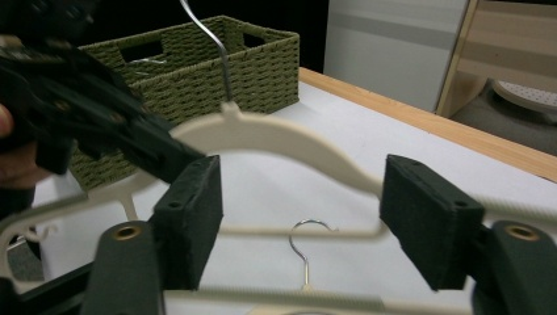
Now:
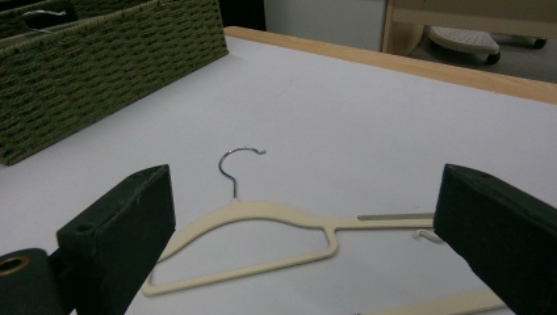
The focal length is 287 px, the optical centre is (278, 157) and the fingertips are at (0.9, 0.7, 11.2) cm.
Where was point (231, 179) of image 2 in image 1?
[302, 259]
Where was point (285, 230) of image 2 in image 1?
out of view
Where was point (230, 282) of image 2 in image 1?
out of view
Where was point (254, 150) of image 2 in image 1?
[325, 226]
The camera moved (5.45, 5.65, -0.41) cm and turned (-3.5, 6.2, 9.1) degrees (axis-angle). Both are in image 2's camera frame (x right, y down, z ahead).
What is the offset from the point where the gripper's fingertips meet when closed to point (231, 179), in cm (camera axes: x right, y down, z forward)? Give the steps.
In image 1: (302, 259)
Lens distortion: small
Corrected for the turn = (302, 259) rotated by (3.5, -6.2, -9.1) degrees = (285, 237)
Disparity in y = 237 - 179 = 58 px
Pixels from centre = 237 - 157 = 80 px
Depth = (focal length × move down - pixels from centre × move ahead) / disparity = (287 × 5.65 - 80 × (-0.41)) / 58 = (1621.55 - (-32.8)) / 58 = 1654.35 / 58 = 28.5 cm
Right of the camera = (x - centre x) × depth / focal length = (231 - 278) × 28.5 / 287 = -4.7 cm
Down from the camera = (y - centre y) × depth / focal length = (179 - 157) × 28.5 / 287 = 2.2 cm
Offset = (right, down, depth) - fingertips = (-4.7, 2.2, 28.5) - (0.9, 0.7, 11.2) = (-5.6, 1.5, 17.3) cm
Would the fingertips close on that exact spot? no
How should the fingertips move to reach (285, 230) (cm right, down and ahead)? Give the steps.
In image 1: out of view, so can't triangulate
Depth ≈ 23.9 cm
Right of the camera = (x - centre x) × depth / focal length = (285 - 278) × 23.9 / 287 = 0.6 cm
Down from the camera = (y - centre y) × depth / focal length = (230 - 157) × 23.9 / 287 = 6.1 cm
Offset = (right, down, depth) - fingertips = (0.6, 6.1, 23.9) - (0.9, 0.7, 11.2) = (-0.3, 5.4, 12.7) cm
Would the fingertips close on that exact spot? no
